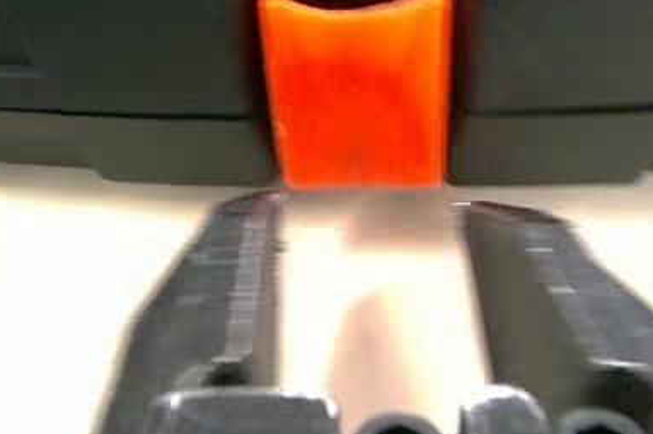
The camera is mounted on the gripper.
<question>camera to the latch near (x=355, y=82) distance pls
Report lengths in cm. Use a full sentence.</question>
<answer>The latch near (x=355, y=82) appears at a camera distance of 10.3 centimeters.</answer>
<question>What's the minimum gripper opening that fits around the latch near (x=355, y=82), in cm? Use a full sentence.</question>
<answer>The width across the latch near (x=355, y=82) works out to 2.9 centimeters.</answer>
